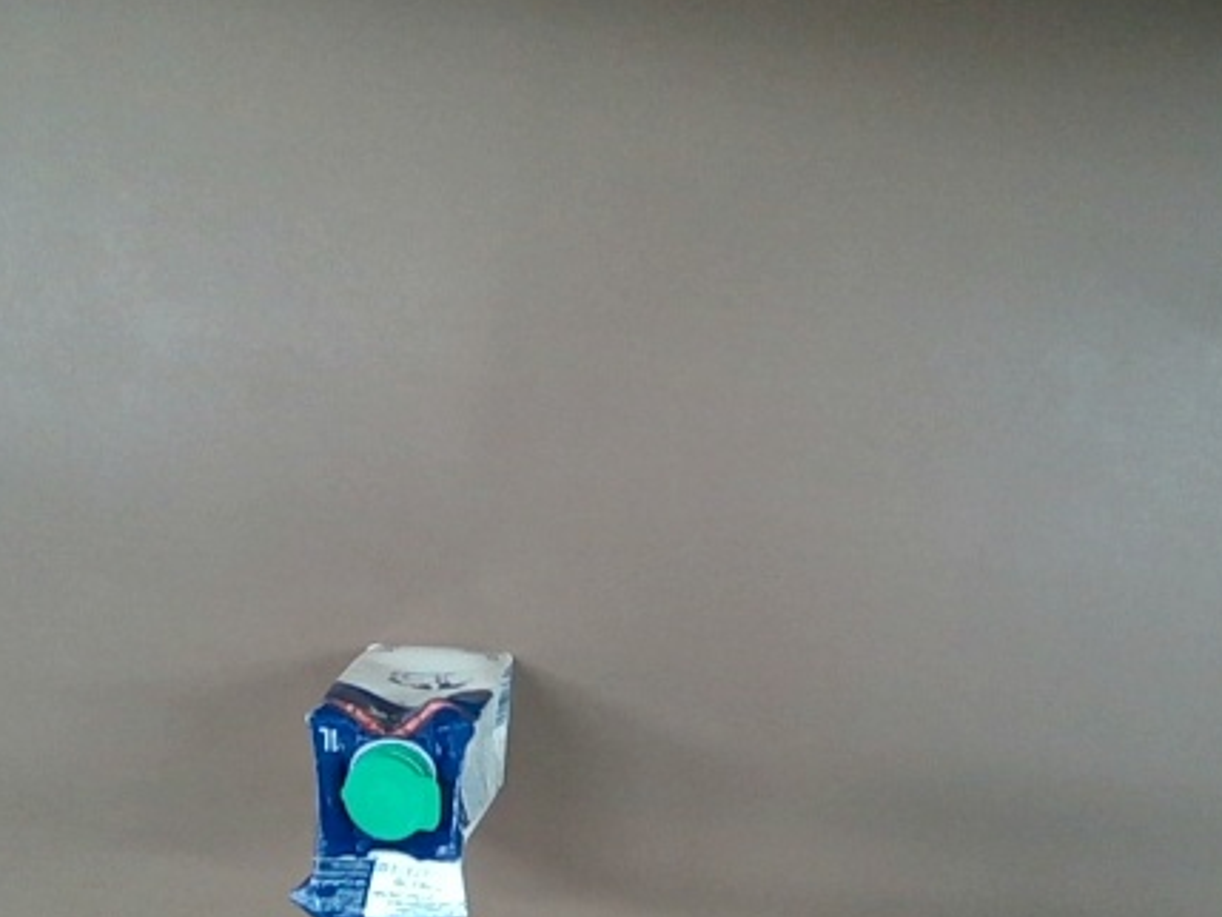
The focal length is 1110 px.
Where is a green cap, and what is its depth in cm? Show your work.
Pixel: (391, 793)
Edge pixels: (391, 741), (391, 841)
Apparent span = 841 - 741 = 100 px
True span ≈ 3.7 cm
Distance from the camera = focal length × true span / apparent span = 1110 × 3.7 / 100 = 41.1 cm
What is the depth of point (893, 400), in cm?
55.2
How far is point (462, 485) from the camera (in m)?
0.56
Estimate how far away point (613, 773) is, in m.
0.58
